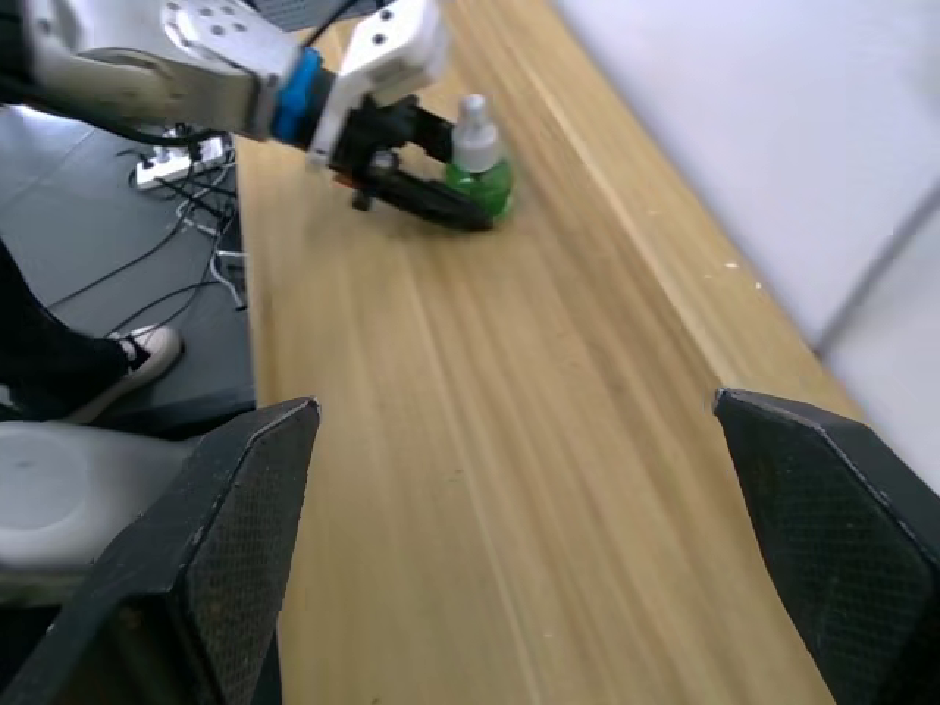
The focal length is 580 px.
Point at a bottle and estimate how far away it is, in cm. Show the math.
Position in the image: (478, 172)
Endpoints: (478, 96), (478, 204)
Size in pixels = 204 - 96 = 108 px
Actual size ≈ 6.4 cm
Distance = focal length × actual size / size in pixels = 580 × 6.4 / 108 = 34.4 cm
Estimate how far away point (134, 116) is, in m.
0.277
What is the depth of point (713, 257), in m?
0.357
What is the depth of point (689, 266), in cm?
35.4
